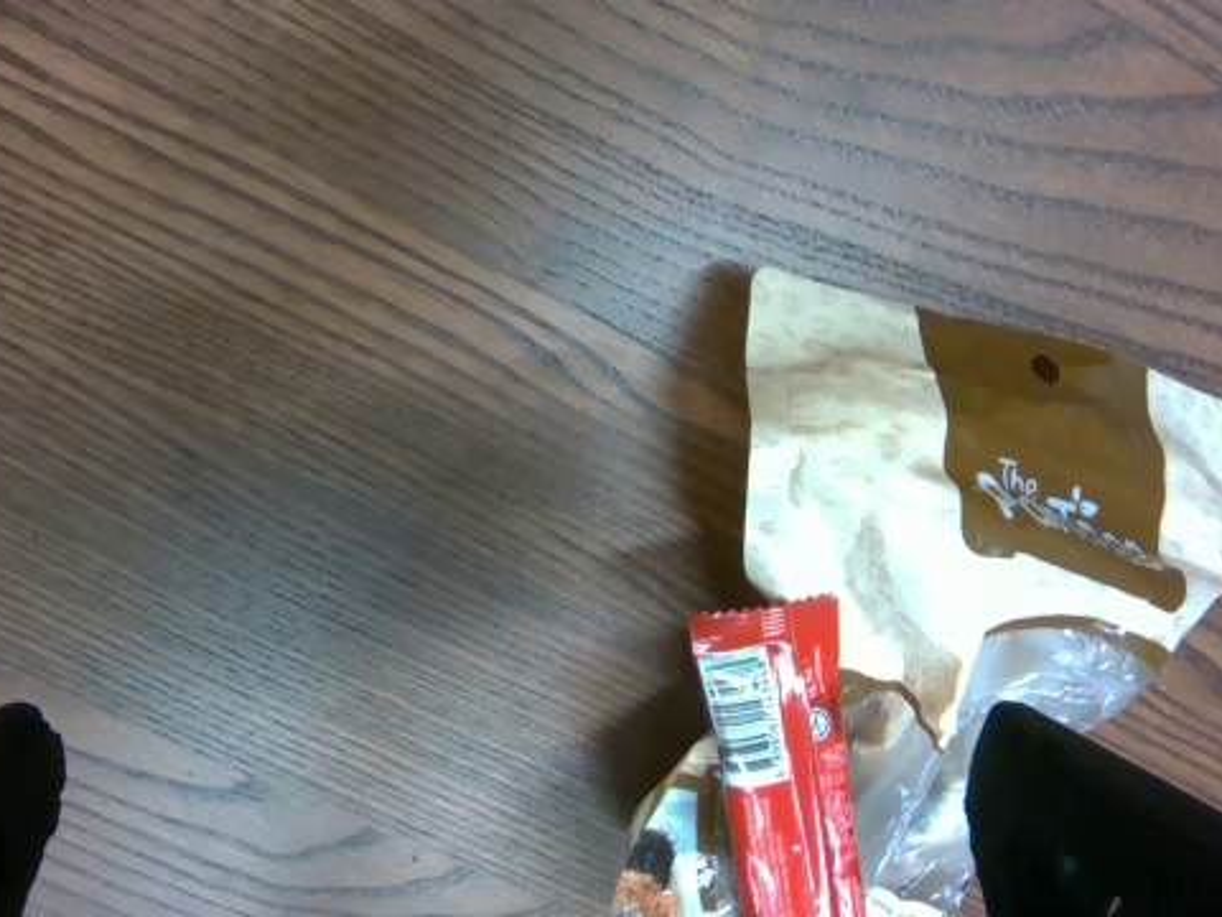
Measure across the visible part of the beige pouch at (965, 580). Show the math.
True size ≈ 10.3 cm
Opposite edges: (930, 728), (1026, 332)
Size in pixels = √((1026 - 930)² + (728 - 332)²) = 407 px
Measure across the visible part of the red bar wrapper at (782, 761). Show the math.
True size ≈ 2.9 cm
Opposite edges: (723, 767), (847, 756)
Size in pixels = √((847 - 723)² + (767 - 756)²) = 124 px
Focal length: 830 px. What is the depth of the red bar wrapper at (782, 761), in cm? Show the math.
Depth = focal length × true size / size in pixels = 830 × 2.9 / 124 = 19.4 cm
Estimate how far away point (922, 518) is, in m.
0.183
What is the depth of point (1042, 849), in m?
0.081
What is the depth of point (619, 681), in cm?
23.8
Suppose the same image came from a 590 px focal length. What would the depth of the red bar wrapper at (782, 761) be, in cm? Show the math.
Depth = focal length × true size / size in pixels = 590 × 2.9 / 124 = 13.8 cm
